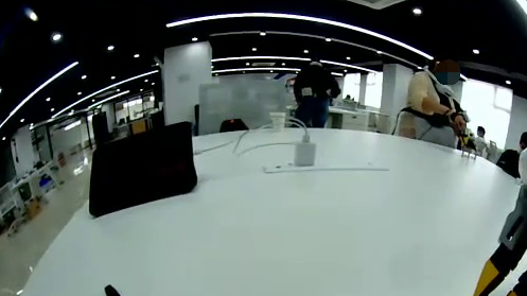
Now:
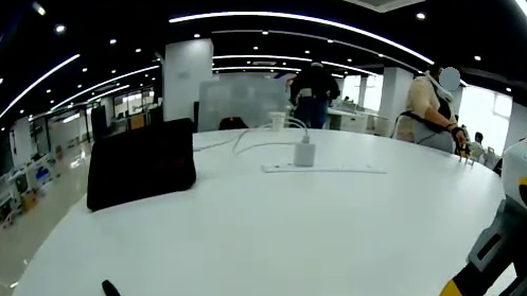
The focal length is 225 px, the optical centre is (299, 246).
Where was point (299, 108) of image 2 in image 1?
[300, 108]
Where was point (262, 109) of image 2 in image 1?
[263, 110]
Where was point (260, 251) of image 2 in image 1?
[262, 252]
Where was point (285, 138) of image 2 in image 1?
[286, 138]
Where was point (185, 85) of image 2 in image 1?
[185, 88]
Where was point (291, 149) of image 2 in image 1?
[291, 148]
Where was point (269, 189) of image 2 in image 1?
[271, 189]
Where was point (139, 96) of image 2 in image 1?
[139, 101]
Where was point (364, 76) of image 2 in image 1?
[363, 74]
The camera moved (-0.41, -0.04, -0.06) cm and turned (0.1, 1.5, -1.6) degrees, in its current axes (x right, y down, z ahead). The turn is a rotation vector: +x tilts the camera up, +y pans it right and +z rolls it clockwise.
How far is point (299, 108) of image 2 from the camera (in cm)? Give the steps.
In image 1: (300, 108)
Lens distortion: too large to triangulate
Depth by eye ≈ 240.1 cm
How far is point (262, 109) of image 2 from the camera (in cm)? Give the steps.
In image 1: (263, 110)
Lens distortion: too large to triangulate
Depth by eye ≈ 97.2 cm
